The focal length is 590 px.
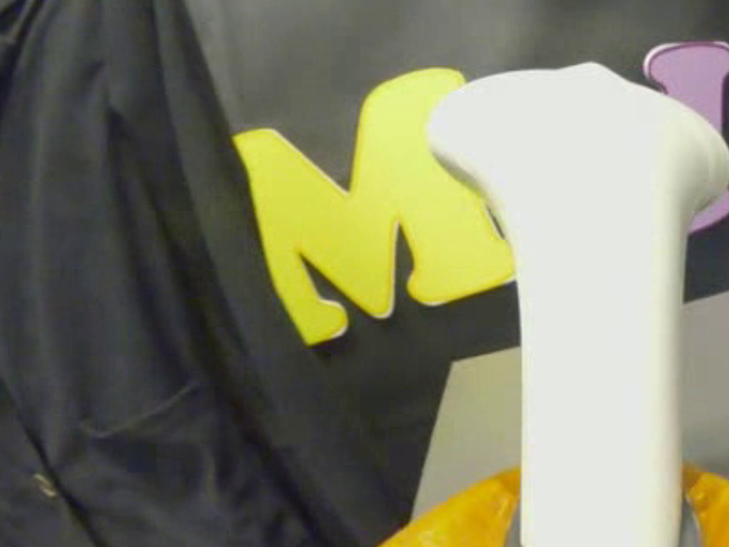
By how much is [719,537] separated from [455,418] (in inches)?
14.79

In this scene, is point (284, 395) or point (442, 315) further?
point (442, 315)

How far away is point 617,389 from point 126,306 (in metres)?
0.304

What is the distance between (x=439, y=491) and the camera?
1.180ft

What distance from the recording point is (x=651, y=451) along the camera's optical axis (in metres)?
0.104

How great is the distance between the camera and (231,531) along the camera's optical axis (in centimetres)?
34.9

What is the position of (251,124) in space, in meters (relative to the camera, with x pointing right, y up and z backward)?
(-0.149, 0.197, -0.689)

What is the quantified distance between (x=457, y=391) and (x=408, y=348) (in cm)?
25.1

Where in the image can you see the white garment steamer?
[593, 333]

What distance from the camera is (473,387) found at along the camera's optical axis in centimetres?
50.4

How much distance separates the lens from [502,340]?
74.8cm

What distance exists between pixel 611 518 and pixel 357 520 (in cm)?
30.3

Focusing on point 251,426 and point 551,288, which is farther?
point 251,426

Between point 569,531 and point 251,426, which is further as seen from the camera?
point 251,426

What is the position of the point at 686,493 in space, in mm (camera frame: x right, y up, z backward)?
(65, -58, -106)

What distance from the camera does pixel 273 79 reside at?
675mm

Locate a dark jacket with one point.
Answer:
(84, 298)

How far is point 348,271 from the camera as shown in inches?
28.79

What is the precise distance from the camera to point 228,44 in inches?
26.39
